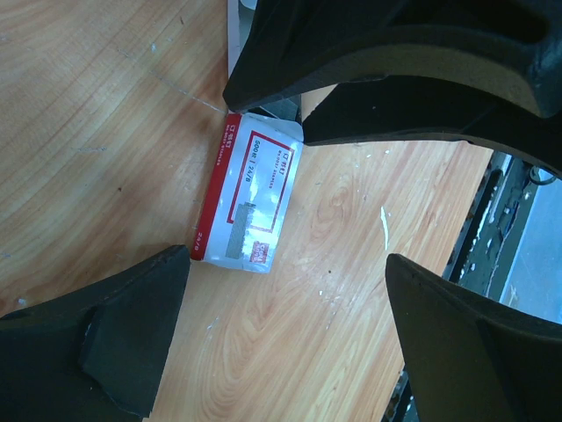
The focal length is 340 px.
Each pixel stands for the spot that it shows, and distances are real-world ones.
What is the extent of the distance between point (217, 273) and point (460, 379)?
0.373ft

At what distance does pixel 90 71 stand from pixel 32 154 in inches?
1.40

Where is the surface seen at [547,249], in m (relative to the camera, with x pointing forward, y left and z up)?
(0.550, -0.424, -0.057)

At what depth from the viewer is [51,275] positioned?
0.401 feet

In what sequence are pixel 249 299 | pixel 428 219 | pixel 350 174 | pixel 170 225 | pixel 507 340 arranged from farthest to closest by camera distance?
pixel 428 219
pixel 350 174
pixel 249 299
pixel 170 225
pixel 507 340

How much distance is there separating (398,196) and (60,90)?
0.218 metres

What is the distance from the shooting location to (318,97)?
0.641 feet

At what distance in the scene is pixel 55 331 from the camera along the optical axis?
6.6 centimetres

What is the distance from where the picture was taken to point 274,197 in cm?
16.6

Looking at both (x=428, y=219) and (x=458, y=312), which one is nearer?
(x=458, y=312)

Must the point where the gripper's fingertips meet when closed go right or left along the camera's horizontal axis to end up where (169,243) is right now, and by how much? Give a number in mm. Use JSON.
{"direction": "left", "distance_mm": 50}

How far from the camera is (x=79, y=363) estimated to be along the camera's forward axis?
74mm

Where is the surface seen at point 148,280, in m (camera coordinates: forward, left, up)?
(0.108, 0.044, -0.021)

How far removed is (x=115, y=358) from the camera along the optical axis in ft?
0.292

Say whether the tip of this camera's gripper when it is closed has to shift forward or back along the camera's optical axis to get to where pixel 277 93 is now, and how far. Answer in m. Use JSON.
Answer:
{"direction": "back", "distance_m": 0.030}

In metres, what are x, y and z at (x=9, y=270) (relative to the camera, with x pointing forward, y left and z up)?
(0.114, 0.093, -0.019)

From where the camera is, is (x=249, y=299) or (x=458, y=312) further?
(x=249, y=299)

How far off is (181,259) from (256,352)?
7.9cm

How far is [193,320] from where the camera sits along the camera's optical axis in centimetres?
16.1

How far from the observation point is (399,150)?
0.253 meters

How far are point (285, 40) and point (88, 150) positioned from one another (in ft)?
0.267

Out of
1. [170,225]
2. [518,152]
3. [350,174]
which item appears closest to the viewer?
[518,152]

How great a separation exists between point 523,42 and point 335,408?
246 mm

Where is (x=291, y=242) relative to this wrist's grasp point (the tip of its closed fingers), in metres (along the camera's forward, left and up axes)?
(0.045, -0.003, 0.003)

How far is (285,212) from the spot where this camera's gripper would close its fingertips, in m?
0.031

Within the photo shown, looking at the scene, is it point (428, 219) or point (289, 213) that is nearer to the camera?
point (289, 213)

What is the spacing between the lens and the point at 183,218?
0.152m
